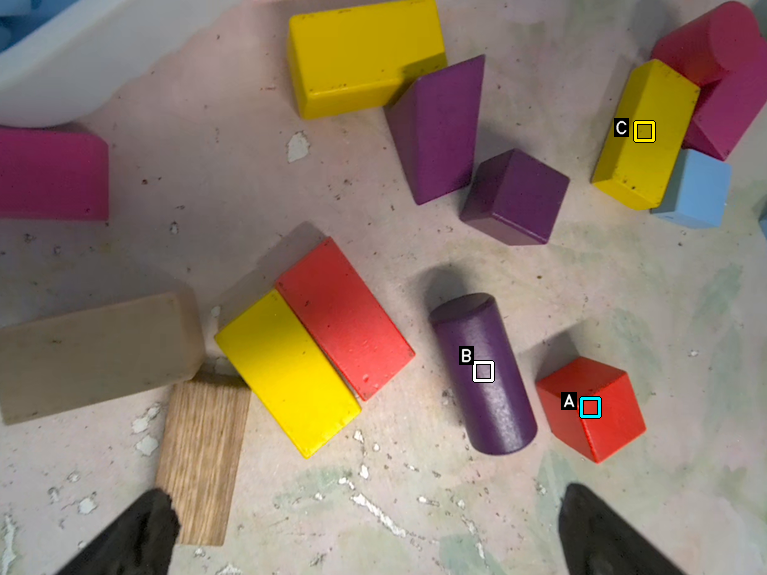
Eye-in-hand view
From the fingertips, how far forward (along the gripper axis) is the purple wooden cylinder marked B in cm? About 6.8 centimetres along the axis.
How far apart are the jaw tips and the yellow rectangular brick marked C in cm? 19.7 centimetres away.
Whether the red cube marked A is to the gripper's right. Yes
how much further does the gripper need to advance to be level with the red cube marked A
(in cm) I'd say 7.0 centimetres.
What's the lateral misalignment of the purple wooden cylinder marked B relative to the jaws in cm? Approximately 4.8 centimetres right.
